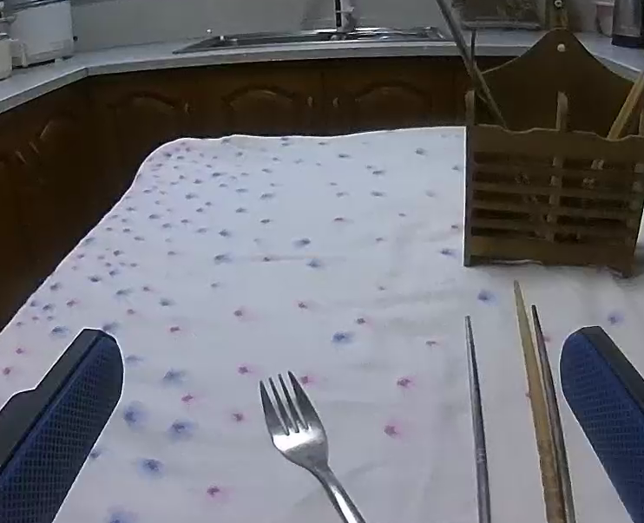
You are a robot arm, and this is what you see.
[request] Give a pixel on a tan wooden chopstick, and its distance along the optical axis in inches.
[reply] 538,423, 10.9 inches
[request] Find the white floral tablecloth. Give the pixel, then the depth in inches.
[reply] 247,245, 19.3 inches
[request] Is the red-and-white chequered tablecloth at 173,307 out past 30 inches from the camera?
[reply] I don't see the red-and-white chequered tablecloth anywhere in the frame.
